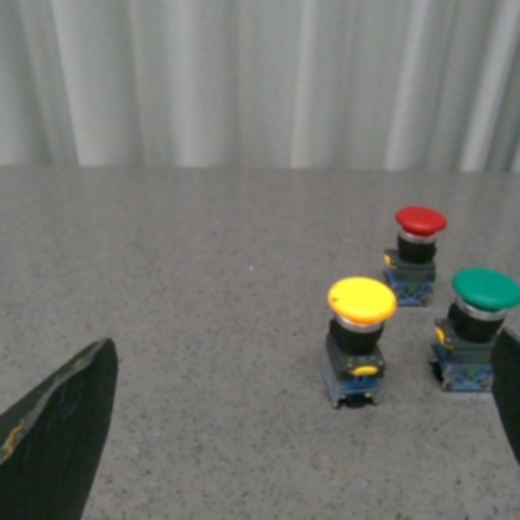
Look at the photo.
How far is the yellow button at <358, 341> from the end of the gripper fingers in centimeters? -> The gap is 17.1 centimeters.
